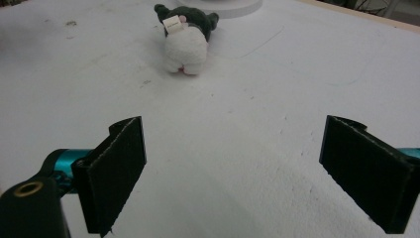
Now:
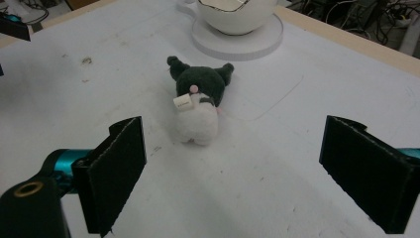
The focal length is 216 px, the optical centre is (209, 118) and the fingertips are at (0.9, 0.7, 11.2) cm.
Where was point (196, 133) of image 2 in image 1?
[186, 53]
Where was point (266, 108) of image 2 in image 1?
[252, 49]
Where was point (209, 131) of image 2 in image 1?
[198, 51]
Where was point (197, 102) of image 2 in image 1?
[186, 26]
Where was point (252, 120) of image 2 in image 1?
[239, 57]
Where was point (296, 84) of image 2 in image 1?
[278, 32]
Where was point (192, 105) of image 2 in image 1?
[181, 26]
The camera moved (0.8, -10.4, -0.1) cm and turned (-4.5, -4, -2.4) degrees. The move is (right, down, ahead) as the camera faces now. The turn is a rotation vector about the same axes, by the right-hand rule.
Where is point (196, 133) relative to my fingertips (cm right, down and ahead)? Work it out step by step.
In image 1: (186, 53)
Lens distortion: small
Without the rotation = (186, 53) rotated by (4.5, 4, 2.4) degrees = (204, 34)
Shift in y = 34 − 133 = -99 px
Pixels from centre = 34 − 118 = -84 px
Depth = (focal length × move down − pixels from centre × move ahead) ÷ shift = (216 × (-10.4) − (-84) × (-0.1)) ÷ (-99) = (-2246.4 − 8.4) ÷ (-99) = -2254.8 ÷ (-99) = 22.8 cm
Right of the camera = (x − centre x) × depth ÷ focal length = (196 − 209) × 22.8 ÷ 216 = -1.4 cm
Down from the camera = (y − centre y) × depth ÷ focal length = (133 − 118) × 22.8 ÷ 216 = 1.6 cm
Offset = (right, down, depth) − fingertips = (-1.4, 1.6, 22.8) − (0.9, 0.7, 11.2) = (-2.3, 0.9, 11.6) cm
Between the fingers? no
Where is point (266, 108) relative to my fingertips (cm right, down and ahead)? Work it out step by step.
In image 1: (252, 49)
Lens distortion: small
Without the rotation = (252, 49) rotated by (4.5, 4, 2.4) degrees = (273, 31)
Shift in y = 31 − 108 = -77 px
Pixels from centre = 31 − 118 = -87 px
Depth = (focal length × move down − pixels from centre × move ahead) ÷ shift = (216 × (-10.4) − (-87) × (-0.1)) ÷ (-77) = (-2246.4 − 8.7) ÷ (-77) = -2255.1 ÷ (-77) = 29.3 cm
Right of the camera = (x − centre x) × depth ÷ focal length = (266 − 209) × 29.3 ÷ 216 = 7.7 cm
Down from the camera = (y − centre y) × depth ÷ focal length = (108 − 118) × 29.3 ÷ 216 = -1.4 cm
Offset = (right, down, depth) − fingertips = (7.7, -1.4, 29.3) − (0.9, 0.7, 11.2) = (6.8, -2.1, 18.1) cm
Between the fingers? no
